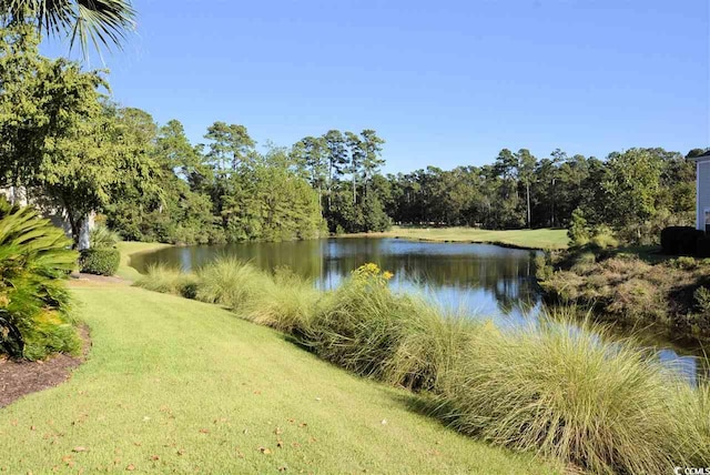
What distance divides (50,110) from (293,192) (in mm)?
50414

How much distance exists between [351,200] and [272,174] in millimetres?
15089

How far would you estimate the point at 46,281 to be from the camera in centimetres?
540

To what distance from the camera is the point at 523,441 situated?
12.7ft

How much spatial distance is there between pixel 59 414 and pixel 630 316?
15838 millimetres

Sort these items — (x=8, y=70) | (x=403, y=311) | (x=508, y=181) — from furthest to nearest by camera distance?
(x=508, y=181), (x=8, y=70), (x=403, y=311)

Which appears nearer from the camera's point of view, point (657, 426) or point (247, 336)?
point (657, 426)

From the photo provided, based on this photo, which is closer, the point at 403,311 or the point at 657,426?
the point at 657,426

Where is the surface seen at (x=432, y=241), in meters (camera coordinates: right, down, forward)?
(8.60, 0.43, 53.88)

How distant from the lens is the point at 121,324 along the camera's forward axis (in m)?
7.27

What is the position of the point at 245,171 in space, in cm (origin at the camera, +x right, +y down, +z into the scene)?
(-1331, -804, 5881)

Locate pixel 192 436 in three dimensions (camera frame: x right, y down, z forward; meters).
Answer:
(-1.19, 1.46, 3.54)

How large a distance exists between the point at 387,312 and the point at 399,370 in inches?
39.1

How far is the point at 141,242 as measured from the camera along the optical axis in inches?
1816

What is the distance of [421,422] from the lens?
447 cm

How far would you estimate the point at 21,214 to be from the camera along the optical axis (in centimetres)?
612

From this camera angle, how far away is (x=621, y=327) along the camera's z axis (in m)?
14.1

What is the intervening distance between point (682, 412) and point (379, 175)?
76.2 m

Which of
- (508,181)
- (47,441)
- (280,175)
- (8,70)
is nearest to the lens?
(47,441)

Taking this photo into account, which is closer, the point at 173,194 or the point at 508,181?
the point at 173,194

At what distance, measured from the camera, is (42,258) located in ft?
18.3

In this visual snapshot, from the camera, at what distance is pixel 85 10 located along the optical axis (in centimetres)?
642

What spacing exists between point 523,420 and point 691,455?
1.16 metres
